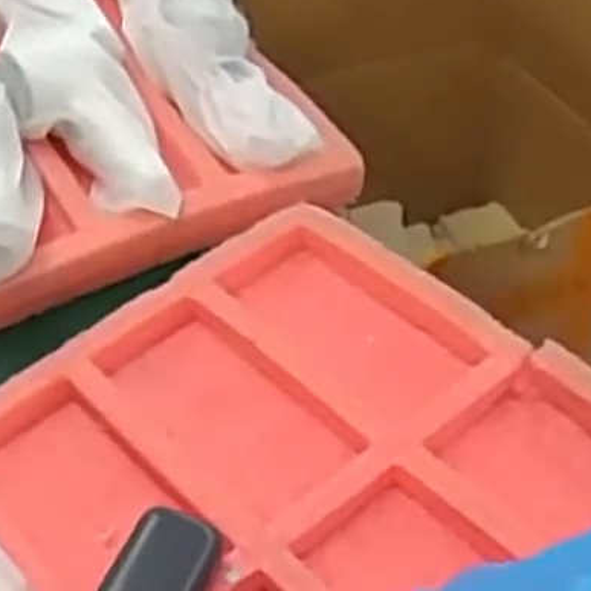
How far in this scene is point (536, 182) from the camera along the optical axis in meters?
1.487

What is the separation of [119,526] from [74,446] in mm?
53

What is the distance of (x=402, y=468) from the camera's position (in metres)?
0.502

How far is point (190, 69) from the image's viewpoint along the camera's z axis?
0.684m

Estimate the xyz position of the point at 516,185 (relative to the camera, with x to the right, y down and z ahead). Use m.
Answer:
(0.300, -0.148, 1.509)

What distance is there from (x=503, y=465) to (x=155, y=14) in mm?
374

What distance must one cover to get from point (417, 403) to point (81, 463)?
0.548 ft

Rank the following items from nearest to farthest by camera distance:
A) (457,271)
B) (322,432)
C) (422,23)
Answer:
(322,432)
(457,271)
(422,23)

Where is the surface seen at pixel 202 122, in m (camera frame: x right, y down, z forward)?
(-0.058, -0.107, 0.683)

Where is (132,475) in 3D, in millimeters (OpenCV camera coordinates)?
(-79, 87, 518)

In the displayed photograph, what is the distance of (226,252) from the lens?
605 millimetres

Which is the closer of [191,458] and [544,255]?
[191,458]

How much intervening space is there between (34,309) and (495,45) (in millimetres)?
908

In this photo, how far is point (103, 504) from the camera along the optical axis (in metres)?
0.508

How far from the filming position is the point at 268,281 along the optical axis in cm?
60.0

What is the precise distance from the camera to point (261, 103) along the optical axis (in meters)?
0.662

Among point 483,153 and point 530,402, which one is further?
point 483,153

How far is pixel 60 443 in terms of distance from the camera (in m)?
0.531

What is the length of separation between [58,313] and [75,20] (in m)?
0.202

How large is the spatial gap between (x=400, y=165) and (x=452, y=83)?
0.146 metres

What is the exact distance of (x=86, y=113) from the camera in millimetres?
643

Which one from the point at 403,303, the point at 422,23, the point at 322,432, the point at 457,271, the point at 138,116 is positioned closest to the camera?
the point at 322,432

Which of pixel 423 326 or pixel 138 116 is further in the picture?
pixel 138 116
